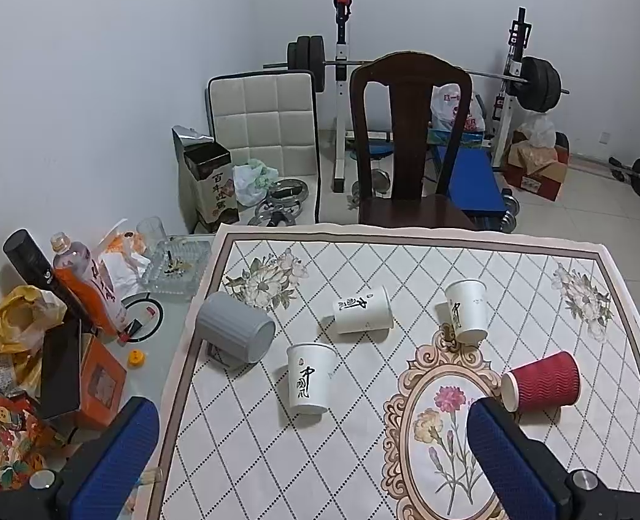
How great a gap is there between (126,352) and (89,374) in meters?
0.140

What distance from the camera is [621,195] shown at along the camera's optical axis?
7.106 feet

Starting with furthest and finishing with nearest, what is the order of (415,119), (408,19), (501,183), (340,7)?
(501,183) → (408,19) → (340,7) → (415,119)

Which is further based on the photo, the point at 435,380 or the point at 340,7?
the point at 340,7

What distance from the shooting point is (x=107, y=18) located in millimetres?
644

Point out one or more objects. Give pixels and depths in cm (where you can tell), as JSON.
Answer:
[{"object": "dark wooden chair", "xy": [409, 138], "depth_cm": 124.6}, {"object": "patterned tablecloth", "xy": [308, 518], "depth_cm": 40.7}, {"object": "glass ashtray", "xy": [176, 267]}, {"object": "grey ribbed mug", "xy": [235, 328], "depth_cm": 53.6}, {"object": "red ribbed paper cup", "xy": [542, 381], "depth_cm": 45.4}]

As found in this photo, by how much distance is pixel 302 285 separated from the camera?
685 millimetres

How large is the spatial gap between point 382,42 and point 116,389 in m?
2.219

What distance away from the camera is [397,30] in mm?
1915

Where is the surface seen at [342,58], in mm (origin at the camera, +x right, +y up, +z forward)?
(127, 1117, 1873)

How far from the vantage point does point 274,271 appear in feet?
2.338

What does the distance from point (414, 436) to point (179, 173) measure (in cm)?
104.5

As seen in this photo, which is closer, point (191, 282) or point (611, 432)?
point (611, 432)

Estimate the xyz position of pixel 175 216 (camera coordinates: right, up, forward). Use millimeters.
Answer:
(-463, 145, 1151)

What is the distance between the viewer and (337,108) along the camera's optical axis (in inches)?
87.23

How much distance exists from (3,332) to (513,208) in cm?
212.9

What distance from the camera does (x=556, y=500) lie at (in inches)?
2.35

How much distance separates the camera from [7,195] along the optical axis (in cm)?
46.2
